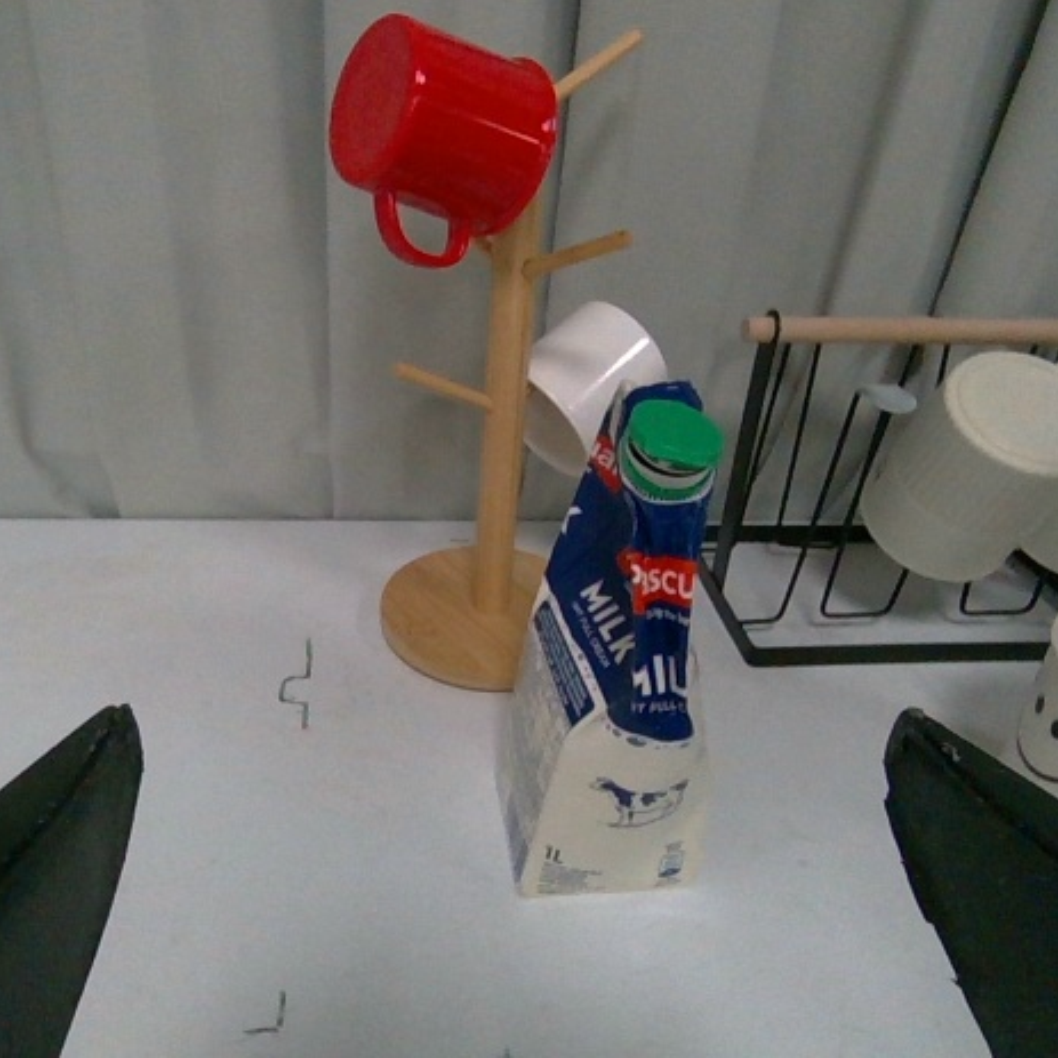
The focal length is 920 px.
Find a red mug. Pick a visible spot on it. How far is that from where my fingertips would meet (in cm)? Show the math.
Where the fingertips would meet: pixel (493, 716), depth ≈ 10.2 cm
Red mug: pixel (442, 131), depth ≈ 34.6 cm
Forward = object depth − fingertip depth = 34.6 − 10.2 = 24.4 cm
Right of the fingertips ≈ 0.2 cm
Down from the fingertips ≈ -17.1 cm
Total distance = √(forward² + right² + down²) = √(24.4² + 0.2² + (-17.1)²) = 29.8 cm
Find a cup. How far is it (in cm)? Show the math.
Position in the image: (1011, 435)
Edges: (927, 400), (1043, 517)
Span in pixels = √((1043 − 927)² + (517 − 400)²) = 165 px
Actual span ≈ 7.6 cm
Distance = focal length × actual span ÷ span in pixels = 920 × 7.6 ÷ 165 = 42.4 cm
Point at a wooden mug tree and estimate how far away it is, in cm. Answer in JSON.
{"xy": [455, 606], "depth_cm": 52.6}
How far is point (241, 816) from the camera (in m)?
0.41
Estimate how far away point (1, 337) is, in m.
0.53
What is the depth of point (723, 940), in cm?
36.0
